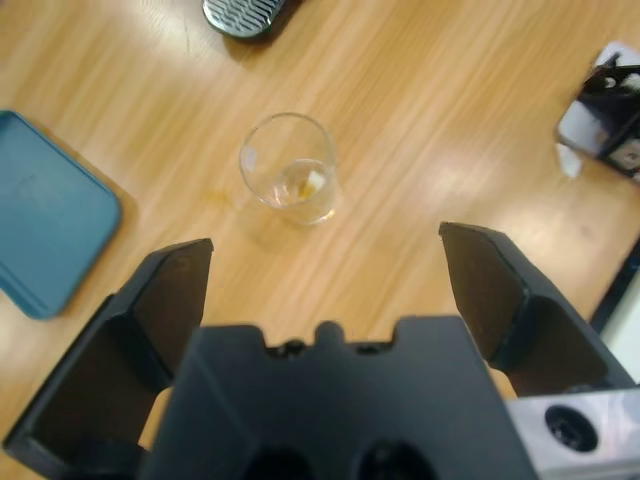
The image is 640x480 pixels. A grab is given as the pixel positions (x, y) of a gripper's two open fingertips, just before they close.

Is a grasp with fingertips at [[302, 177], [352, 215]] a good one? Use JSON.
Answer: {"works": true}

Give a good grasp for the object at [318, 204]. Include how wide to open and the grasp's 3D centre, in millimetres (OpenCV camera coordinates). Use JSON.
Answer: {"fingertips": [[312, 185], [343, 204]], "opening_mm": 35, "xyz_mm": [1, -61, 283]}

